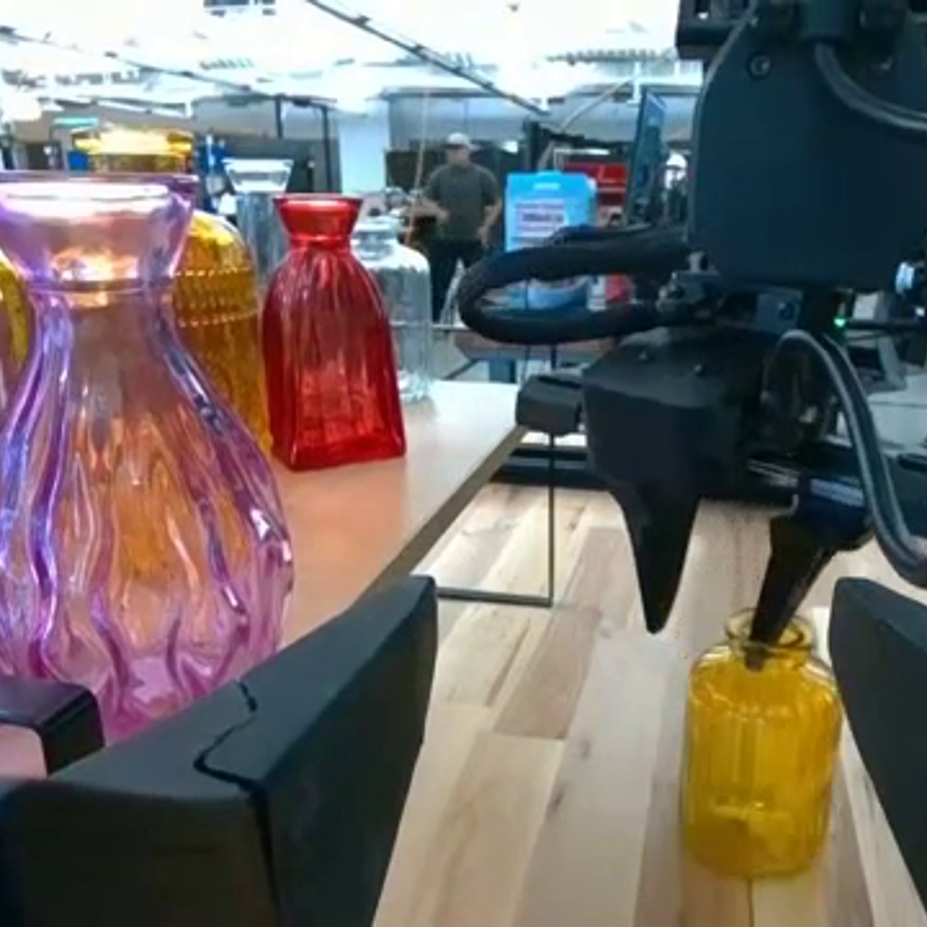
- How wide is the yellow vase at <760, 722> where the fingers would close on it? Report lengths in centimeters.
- Approximately 5.8cm
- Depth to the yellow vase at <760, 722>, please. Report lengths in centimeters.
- Approximately 30.9cm
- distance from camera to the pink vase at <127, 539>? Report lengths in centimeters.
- Approximately 15.3cm
